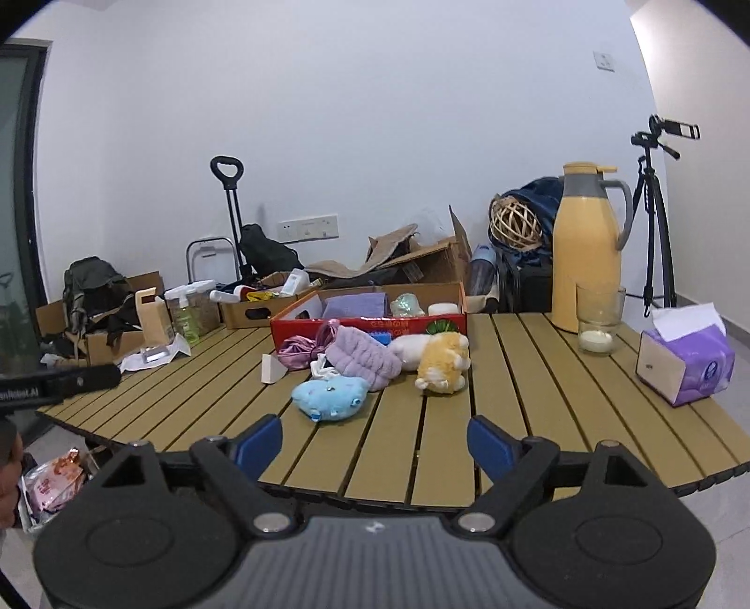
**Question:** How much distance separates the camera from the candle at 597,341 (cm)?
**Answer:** Approximately 45.4 cm.

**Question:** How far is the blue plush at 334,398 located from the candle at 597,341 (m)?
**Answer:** Best guess: 0.395 m.

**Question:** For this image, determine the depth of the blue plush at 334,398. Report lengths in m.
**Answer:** The blue plush at 334,398 sits about 0.382 m away.

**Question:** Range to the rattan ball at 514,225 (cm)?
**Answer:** 99.7 cm.

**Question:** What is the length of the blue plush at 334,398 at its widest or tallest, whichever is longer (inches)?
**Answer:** It measures roughly 3.2 in.

